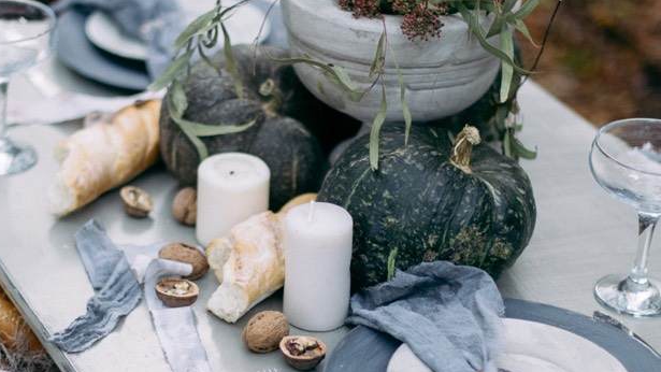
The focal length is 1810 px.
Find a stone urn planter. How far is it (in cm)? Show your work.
Pixel: (355, 49)
Edges: (284, 19), (484, 93)
Size in pixels = sqrt((484 - 284)**2 + (93 - 19)**2) = 213 px
Real size ~ 19.3 cm
Distance from the camera = focal length * real size / size in pixels = 1810 * 19.3 / 213 = 164.0 cm
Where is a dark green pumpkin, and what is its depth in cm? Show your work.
Pixel: (432, 202)
Edges: (318, 196), (535, 209)
Size in pixels = sqrt((535 - 318)**2 + (209 - 196)**2) = 217 px
Real size ~ 19.0 cm
Distance from the camera = focal length * real size / size in pixels = 1810 * 19.0 / 217 = 158.5 cm
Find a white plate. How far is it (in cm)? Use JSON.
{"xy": [522, 359], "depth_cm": 150.3}
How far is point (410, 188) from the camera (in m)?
1.570
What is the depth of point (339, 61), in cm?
164.8
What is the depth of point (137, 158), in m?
1.769
